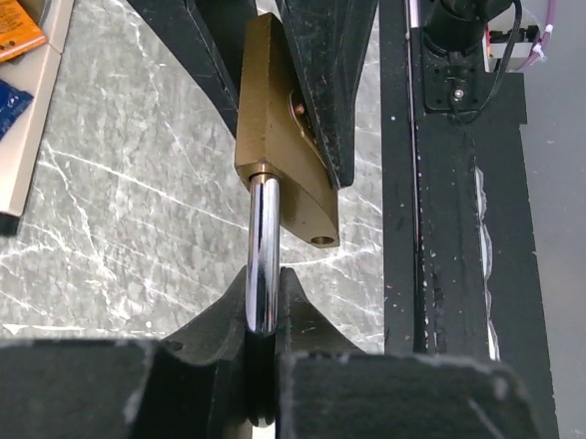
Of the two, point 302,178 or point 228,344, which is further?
point 302,178

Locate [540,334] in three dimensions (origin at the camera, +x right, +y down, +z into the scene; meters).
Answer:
(0.245, 0.114, 0.384)

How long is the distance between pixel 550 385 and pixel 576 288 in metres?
0.100

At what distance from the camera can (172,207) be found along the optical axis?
17.96 inches

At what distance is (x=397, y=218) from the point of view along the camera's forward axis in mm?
433

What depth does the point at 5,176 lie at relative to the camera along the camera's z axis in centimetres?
45.7

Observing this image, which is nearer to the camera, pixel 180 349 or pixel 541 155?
pixel 180 349

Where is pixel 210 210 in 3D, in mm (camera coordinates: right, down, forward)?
(-96, -11, 451)

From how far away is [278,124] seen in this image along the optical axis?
0.103 m

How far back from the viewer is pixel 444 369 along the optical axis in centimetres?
3.3

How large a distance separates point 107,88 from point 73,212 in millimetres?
169

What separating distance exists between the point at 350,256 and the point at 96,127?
35.7 centimetres

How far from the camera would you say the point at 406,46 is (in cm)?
48.6

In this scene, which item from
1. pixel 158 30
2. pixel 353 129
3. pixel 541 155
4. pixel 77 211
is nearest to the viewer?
pixel 158 30

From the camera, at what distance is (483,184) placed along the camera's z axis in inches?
16.83

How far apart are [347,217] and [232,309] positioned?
346mm

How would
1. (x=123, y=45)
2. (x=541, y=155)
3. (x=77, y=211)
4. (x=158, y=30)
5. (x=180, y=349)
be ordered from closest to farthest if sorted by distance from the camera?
(x=180, y=349) → (x=158, y=30) → (x=541, y=155) → (x=77, y=211) → (x=123, y=45)

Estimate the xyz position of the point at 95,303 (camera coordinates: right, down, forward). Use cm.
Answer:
(-22.4, 9.6, 43.4)

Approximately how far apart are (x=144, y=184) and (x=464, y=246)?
0.371m

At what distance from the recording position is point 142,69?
0.510 meters

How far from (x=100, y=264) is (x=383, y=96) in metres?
0.387

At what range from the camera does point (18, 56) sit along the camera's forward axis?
49.8 cm

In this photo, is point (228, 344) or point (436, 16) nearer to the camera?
point (228, 344)
